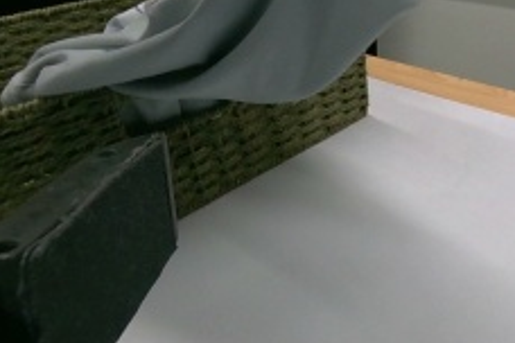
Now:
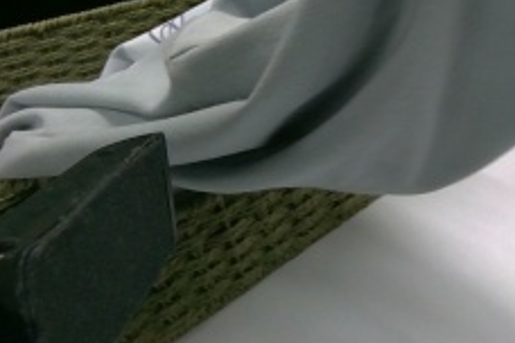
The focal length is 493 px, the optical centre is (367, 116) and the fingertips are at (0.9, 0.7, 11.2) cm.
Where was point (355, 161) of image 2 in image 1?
[259, 69]
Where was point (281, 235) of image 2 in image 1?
[233, 163]
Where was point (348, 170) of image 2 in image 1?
[257, 78]
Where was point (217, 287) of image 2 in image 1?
[184, 197]
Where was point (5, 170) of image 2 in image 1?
[41, 90]
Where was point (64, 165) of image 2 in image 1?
[81, 85]
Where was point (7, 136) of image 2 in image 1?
[41, 70]
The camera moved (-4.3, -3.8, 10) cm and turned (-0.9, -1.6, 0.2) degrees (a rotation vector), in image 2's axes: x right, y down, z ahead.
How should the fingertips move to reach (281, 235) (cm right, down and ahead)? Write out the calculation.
In image 1: (233, 163)
Lens distortion: small
Without the rotation = (233, 163) rotated by (0.9, 1.6, -0.2) degrees = (248, 155)
Shift in y = 155 - 235 = -80 px
Pixels from centre = 155 - 116 = 39 px
Depth = (focal length * move down - pixels from centre * move ahead) / shift = (493 * (-3.8) - 39 * 10) / (-80) = (-1873.4 - 390) / (-80) = -2263.4 / (-80) = 28.3 cm
Right of the camera = (x - centre x) * depth / focal length = (281 - 367) * 28.3 / 493 = -4.9 cm
Down from the camera = (y - centre y) * depth / focal length = (235 - 116) * 28.3 / 493 = 6.8 cm
From the fingertips = (right, down, depth) - fingertips = (-4.9, 6.8, 28.3) - (0.9, 0.7, 11.2) = (-5.8, 6.1, 17.1) cm
Would closing now pinch that exact spot? no
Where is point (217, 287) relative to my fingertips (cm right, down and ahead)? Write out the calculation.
In image 1: (184, 197)
Lens distortion: small
Without the rotation = (184, 197) rotated by (0.9, 1.6, -0.2) degrees = (200, 189)
Shift in y = 189 - 287 = -98 px
Pixels from centre = 189 - 116 = 73 px
Depth = (focal length * move down - pixels from centre * move ahead) / shift = (493 * (-3.8) - 73 * 10) / (-98) = (-1873.4 - 730) / (-98) = -2603.4 / (-98) = 26.6 cm
Right of the camera = (x - centre x) * depth / focal length = (217 - 367) * 26.6 / 493 = -8.1 cm
Down from the camera = (y - centre y) * depth / focal length = (287 - 116) * 26.6 / 493 = 9.2 cm
From the fingertips = (right, down, depth) - fingertips = (-8.1, 9.2, 26.6) - (0.9, 0.7, 11.2) = (-9.0, 8.5, 15.4) cm
Would closing now pinch that exact spot? no
